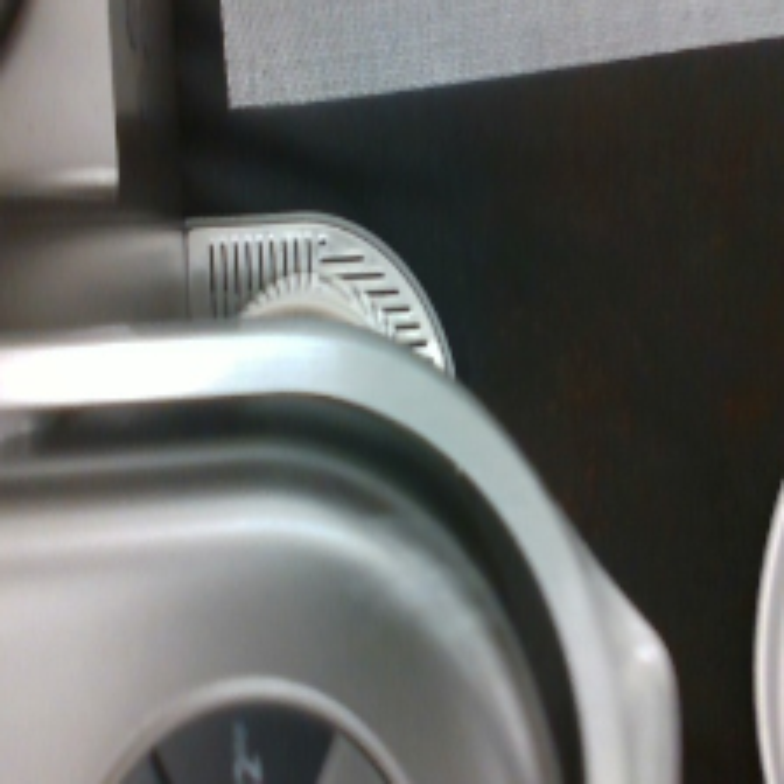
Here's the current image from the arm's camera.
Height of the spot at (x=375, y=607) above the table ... 0.308 meters
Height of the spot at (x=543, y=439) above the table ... 0.000 meters
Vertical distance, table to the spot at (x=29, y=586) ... 0.305 meters
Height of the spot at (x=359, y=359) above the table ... 0.291 meters
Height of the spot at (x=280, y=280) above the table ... 0.023 meters
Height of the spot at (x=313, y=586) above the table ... 0.308 meters
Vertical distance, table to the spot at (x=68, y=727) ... 0.307 meters
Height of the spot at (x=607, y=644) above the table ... 0.287 meters
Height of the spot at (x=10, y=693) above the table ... 0.306 meters
